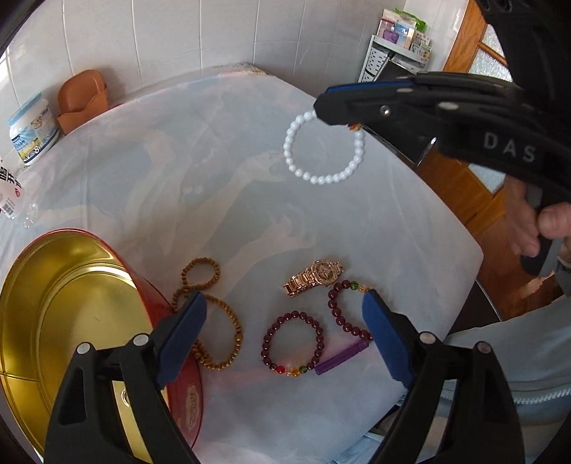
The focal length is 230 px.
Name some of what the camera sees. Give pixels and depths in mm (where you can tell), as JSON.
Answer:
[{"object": "gold watch", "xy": [315, 276], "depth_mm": 225}, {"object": "table", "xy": [213, 149], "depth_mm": 328}, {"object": "wine-red bead bracelet", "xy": [292, 344]}, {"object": "white bead bracelet", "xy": [324, 149]}, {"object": "open gold-lined tin", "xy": [67, 324]}, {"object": "long brown bead strand", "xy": [213, 317]}]

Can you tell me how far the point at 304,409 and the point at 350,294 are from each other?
131 mm

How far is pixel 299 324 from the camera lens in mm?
208

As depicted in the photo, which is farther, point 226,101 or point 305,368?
point 226,101

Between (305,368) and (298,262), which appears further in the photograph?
(298,262)

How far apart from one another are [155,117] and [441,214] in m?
0.584

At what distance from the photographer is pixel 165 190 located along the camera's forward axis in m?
0.275

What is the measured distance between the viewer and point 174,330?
0.077m

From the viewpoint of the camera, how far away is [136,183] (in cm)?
27.6

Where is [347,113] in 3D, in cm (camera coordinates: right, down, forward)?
(3.1, -6.0, 9.8)

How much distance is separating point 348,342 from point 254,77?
641mm

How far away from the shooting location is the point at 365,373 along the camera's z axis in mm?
185

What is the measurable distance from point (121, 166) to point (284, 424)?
424 mm

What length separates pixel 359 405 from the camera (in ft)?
0.544

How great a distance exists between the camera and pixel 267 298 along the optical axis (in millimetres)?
218

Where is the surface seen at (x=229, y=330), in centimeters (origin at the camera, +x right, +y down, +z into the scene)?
(-5.4, 9.4, 19.6)

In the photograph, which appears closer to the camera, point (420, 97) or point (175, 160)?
point (420, 97)

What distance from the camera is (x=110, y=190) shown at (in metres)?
0.263
